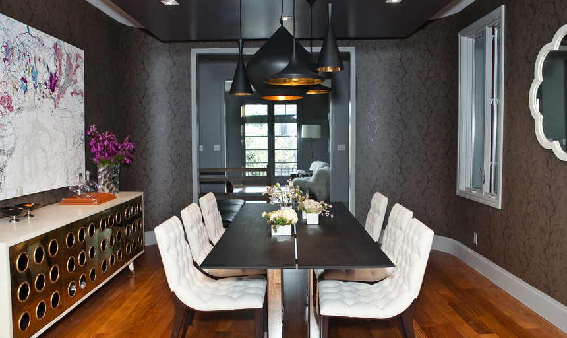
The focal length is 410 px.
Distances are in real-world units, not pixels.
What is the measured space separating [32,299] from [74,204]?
118 centimetres

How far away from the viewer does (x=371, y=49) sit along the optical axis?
5379mm

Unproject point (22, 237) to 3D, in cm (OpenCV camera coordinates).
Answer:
(-158, 42, 253)

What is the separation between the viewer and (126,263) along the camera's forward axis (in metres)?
4.15

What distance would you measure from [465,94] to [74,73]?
4133 millimetres

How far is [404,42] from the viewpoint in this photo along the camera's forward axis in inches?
208

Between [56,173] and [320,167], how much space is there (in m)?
4.85

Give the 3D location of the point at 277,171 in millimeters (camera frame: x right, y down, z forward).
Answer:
(-127, 51, 9547)

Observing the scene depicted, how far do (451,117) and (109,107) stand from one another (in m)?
4.12

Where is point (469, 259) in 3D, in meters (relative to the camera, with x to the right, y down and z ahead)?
(2.04, 0.99, 4.46)

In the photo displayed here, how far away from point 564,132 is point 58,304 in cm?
381

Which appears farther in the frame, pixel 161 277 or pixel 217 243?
pixel 161 277

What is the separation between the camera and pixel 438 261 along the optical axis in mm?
4635

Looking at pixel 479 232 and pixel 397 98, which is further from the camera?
pixel 397 98

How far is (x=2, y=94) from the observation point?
2.99 meters

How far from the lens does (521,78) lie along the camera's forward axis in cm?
345

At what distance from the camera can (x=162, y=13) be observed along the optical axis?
4070mm

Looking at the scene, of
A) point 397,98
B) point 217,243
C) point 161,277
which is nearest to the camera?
point 217,243

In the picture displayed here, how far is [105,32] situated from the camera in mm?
4820

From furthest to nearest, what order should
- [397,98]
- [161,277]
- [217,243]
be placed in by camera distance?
[397,98], [161,277], [217,243]

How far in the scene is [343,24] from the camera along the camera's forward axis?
4534 millimetres

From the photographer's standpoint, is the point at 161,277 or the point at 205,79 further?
the point at 205,79

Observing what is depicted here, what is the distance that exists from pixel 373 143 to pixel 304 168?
420 cm
